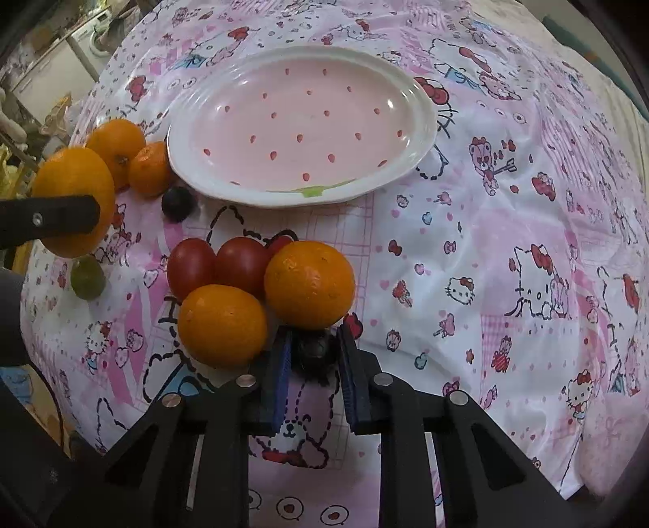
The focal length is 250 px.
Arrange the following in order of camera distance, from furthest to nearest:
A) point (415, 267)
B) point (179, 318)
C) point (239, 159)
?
point (239, 159) > point (415, 267) > point (179, 318)

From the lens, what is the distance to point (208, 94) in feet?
0.544

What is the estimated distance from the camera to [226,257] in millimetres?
122

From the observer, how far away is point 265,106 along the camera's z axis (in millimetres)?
180

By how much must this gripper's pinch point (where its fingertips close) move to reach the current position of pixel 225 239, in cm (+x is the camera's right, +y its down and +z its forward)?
(-5.5, -5.5, 1.6)

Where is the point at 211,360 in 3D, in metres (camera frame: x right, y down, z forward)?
(-0.045, 0.039, 0.098)

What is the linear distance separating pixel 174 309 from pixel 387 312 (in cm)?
12.0

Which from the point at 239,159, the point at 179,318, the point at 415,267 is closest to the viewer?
the point at 179,318

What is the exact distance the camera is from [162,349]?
4.67 inches

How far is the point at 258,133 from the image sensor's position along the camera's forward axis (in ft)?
0.561

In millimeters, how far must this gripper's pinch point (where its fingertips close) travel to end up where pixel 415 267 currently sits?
66

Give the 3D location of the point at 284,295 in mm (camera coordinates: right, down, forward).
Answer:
(-13, 11, 104)

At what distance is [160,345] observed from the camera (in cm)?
11.9

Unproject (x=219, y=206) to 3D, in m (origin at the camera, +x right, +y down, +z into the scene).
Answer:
(-0.062, -0.042, 0.151)

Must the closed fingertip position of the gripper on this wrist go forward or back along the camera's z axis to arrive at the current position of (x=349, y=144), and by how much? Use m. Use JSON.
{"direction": "forward", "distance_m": 0.034}

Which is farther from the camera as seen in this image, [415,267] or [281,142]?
[281,142]

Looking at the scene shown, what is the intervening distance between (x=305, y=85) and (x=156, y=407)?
0.253 metres

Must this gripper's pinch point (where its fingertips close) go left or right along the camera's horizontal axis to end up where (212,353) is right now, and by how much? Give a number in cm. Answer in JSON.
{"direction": "left", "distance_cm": 4.4}

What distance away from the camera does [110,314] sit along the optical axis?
0.125 metres

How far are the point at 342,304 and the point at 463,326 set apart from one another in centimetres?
6.6

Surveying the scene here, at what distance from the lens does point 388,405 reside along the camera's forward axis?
67 mm

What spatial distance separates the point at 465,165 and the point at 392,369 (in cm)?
15.6

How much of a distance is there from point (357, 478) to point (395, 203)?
0.495 ft

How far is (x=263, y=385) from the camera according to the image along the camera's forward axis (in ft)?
0.256

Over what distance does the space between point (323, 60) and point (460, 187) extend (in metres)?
0.174

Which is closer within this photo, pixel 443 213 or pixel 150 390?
pixel 150 390
